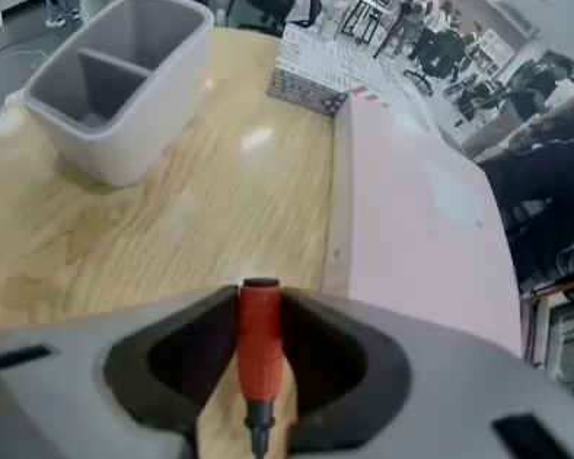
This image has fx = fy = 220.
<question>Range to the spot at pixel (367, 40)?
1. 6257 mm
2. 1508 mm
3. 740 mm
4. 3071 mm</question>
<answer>4</answer>
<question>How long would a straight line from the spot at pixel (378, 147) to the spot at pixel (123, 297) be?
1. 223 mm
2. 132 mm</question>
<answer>1</answer>
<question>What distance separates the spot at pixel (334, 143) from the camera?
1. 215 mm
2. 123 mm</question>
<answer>1</answer>
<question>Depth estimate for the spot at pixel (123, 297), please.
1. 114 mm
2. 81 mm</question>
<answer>1</answer>
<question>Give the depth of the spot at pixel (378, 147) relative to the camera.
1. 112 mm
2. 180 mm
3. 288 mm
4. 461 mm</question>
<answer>2</answer>
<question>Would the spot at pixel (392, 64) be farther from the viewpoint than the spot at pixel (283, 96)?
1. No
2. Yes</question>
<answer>2</answer>
